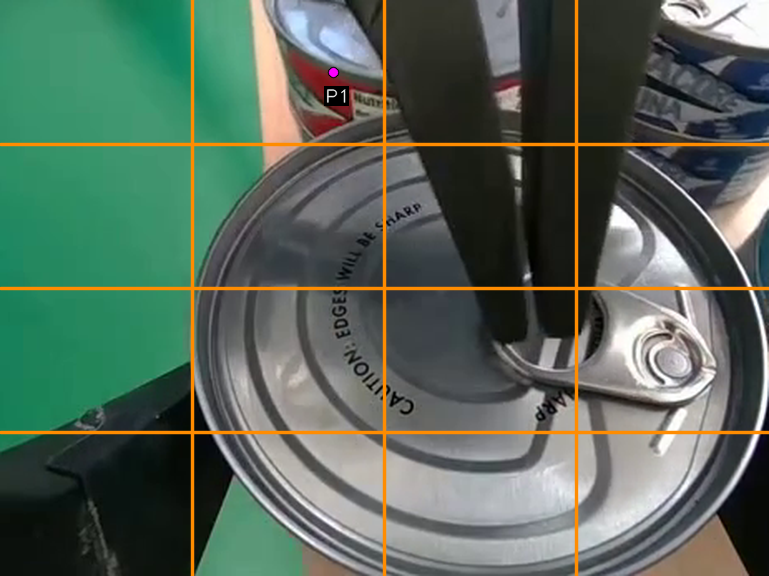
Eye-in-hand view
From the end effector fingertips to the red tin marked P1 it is 0.08m.
